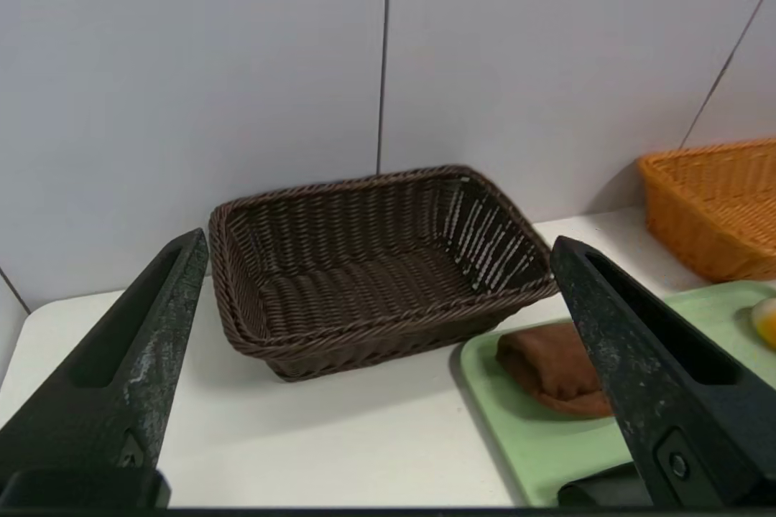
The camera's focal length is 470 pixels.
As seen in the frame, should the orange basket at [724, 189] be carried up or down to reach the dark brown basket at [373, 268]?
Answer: Down
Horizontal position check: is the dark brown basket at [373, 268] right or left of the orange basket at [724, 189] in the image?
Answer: Left
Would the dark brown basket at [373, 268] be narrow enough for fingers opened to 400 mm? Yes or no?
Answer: Yes
